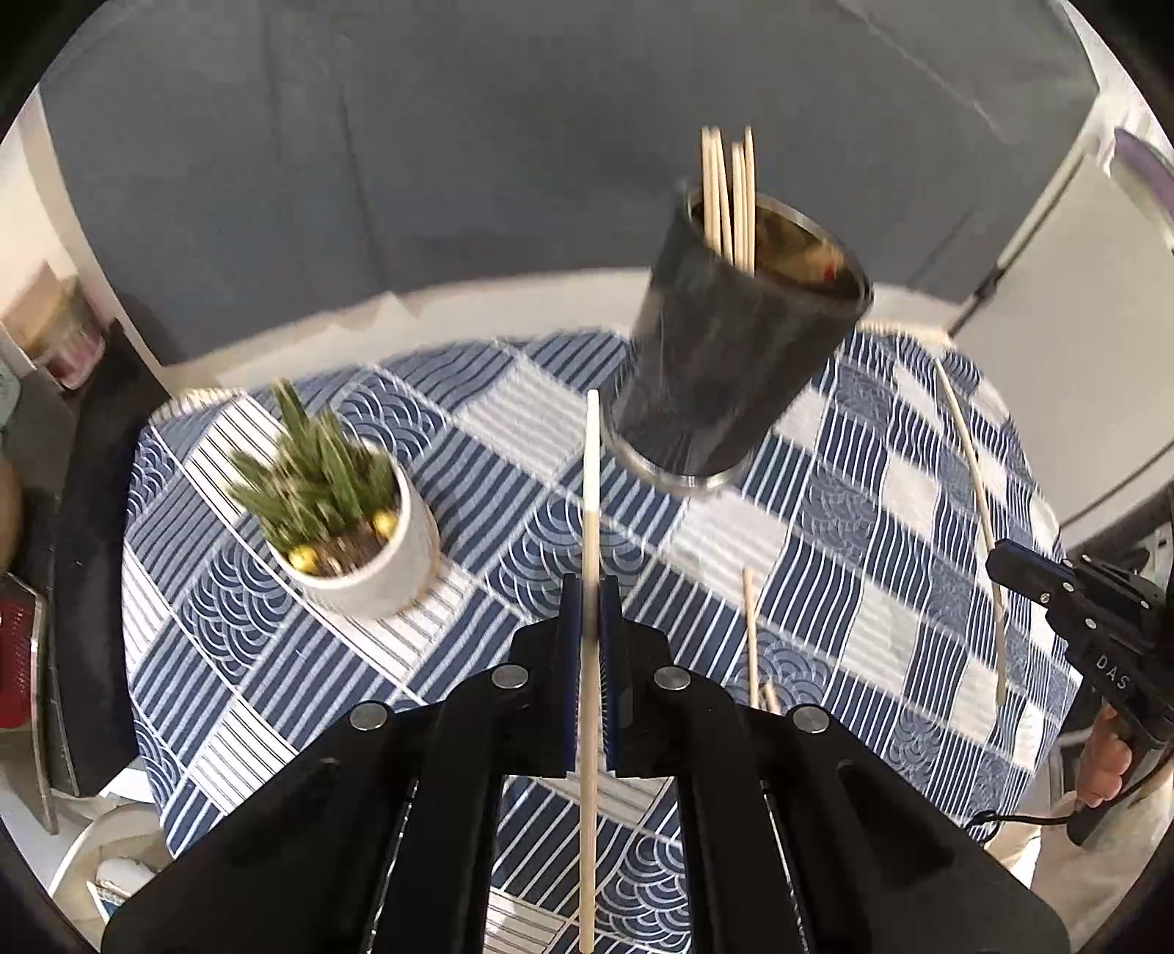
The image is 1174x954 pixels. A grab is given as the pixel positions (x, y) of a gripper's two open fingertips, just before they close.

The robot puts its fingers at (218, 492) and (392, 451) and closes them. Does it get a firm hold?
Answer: Yes

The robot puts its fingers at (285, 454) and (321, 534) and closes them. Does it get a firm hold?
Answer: No

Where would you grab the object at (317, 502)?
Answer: [[295, 596], [365, 407]]

